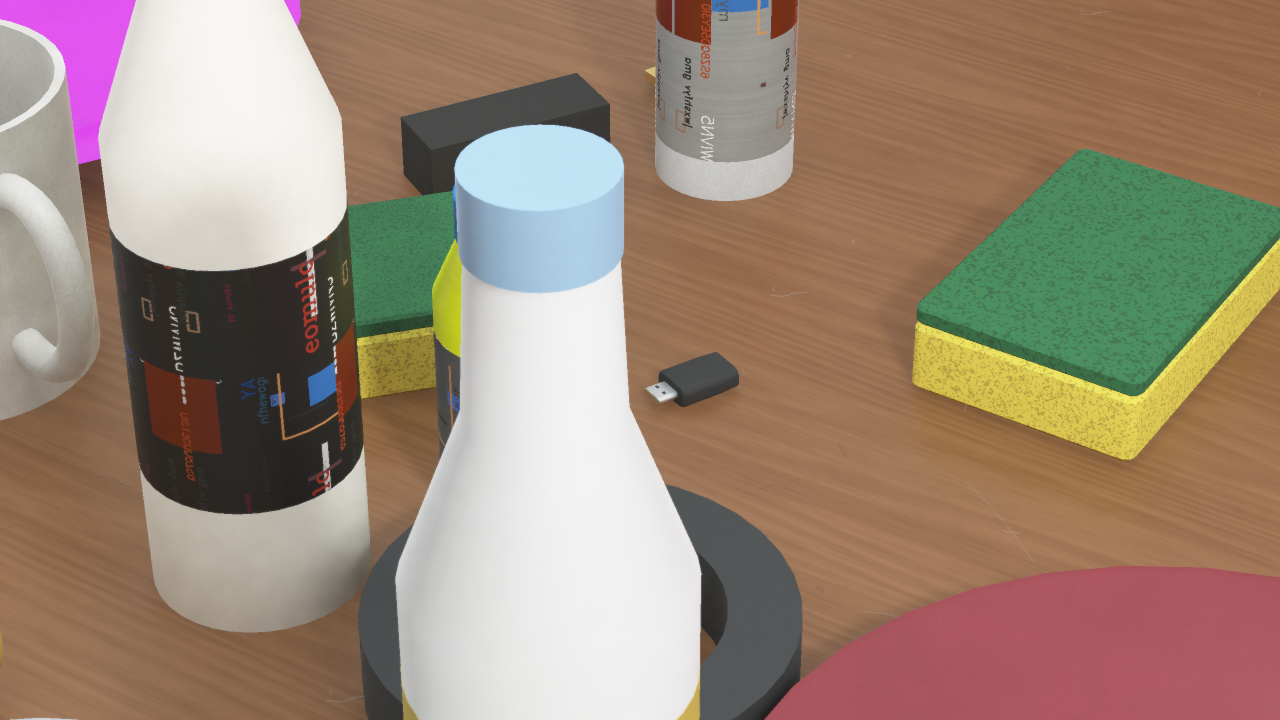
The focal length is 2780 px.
Q1. In this picture, how far from the camera is the plug at pixel (x=694, y=380) (cm)?
A1. 82.9 centimetres

Q2. Distance of the mug at pixel (x=40, y=230) from camera < 48 centimetres? Return a boolean.
A2. false

Q3. Is it more than 40 centimetres from the camera to the point at (x=139, y=358)? Return a boolean.
A3. true

Q4. Where along the depth axis is the bottle at pixel (x=546, y=468), counting from the camera (cm)?
A4. 51.0 centimetres

